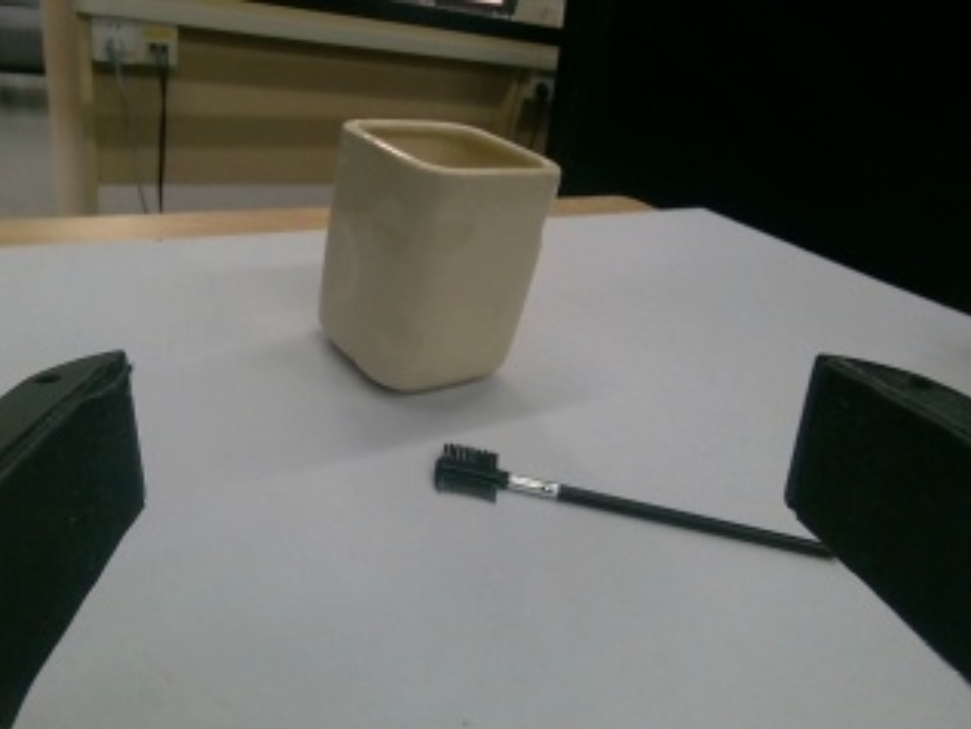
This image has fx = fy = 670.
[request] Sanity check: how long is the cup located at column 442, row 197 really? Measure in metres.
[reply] 0.136
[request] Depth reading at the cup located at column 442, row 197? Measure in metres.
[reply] 0.258
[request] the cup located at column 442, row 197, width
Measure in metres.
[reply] 0.093
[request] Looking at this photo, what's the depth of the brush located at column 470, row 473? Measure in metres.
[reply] 0.268
